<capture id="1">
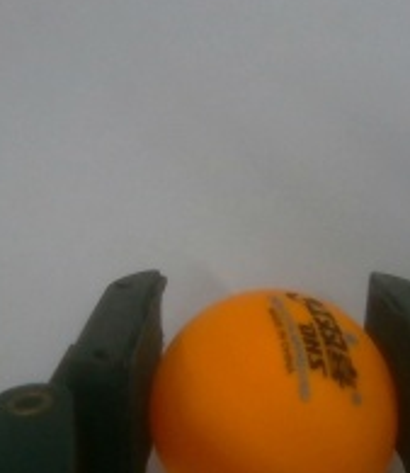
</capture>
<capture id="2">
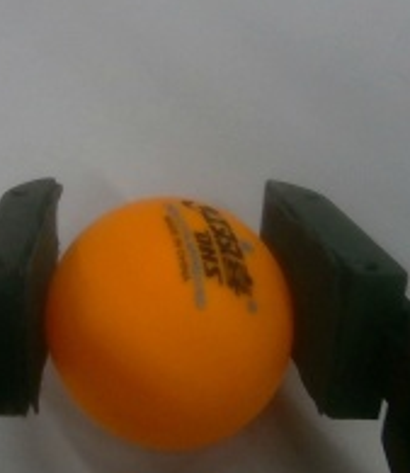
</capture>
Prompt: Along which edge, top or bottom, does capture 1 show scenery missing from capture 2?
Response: top

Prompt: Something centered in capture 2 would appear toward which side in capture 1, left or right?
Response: right

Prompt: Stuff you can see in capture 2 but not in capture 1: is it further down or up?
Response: down

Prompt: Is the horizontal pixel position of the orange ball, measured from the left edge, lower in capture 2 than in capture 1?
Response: yes

